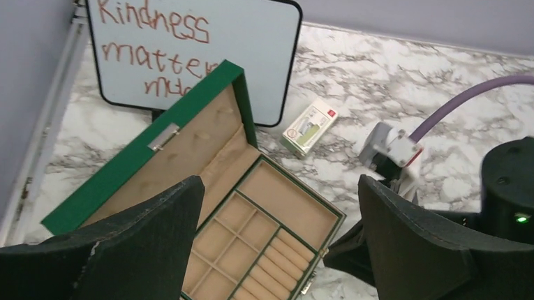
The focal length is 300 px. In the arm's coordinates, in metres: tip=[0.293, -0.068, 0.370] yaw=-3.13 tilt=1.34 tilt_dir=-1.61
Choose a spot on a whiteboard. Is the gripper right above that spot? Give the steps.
Whiteboard: pixel (173, 23)
Where the gripper would land: (239, 253)
Error right in the image ~ -0.124 m
Error up in the image ~ 0.298 m
Image right, in the arm's axes = (cos(yaw), sin(yaw)) = (cos(-3.13), sin(-3.13)) = (-1.000, -0.012)
Image up, in the arm's axes = (-sin(yaw), cos(yaw)) = (0.012, -1.000)
Move = error right * image right + error up * image up = -0.124 * (-1.000, -0.012) + 0.298 * (0.012, -1.000) = (0.128, -0.297) m
New position = tip + move = (0.293, -0.068) + (0.128, -0.297) = (0.421, -0.365) m
Length of the move = sqrt(0.128**2 + (-0.297)**2) = 0.323 m
Lined up (within 0.02 m)? 0.323 >= 0.02, so no
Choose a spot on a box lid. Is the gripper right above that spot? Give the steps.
Box lid: pixel (97, 189)
Where the gripper would land: (239, 253)
Error right in the image ~ -0.134 m
Error up in the image ~ 0.030 m
Image right, in the arm's axes = (cos(yaw), sin(yaw)) = (cos(-3.13), sin(-3.13)) = (-1.000, -0.012)
Image up, in the arm's axes = (-sin(yaw), cos(yaw)) = (0.012, -1.000)
Move = error right * image right + error up * image up = -0.134 * (-1.000, -0.012) + 0.030 * (0.012, -1.000) = (0.134, -0.028) m
New position = tip + move = (0.293, -0.068) + (0.134, -0.028) = (0.427, -0.096) m
Length of the move = sqrt(0.134**2 + (-0.028)**2) = 0.137 m
Lined up (within 0.02 m)? 0.137 >= 0.02, so no
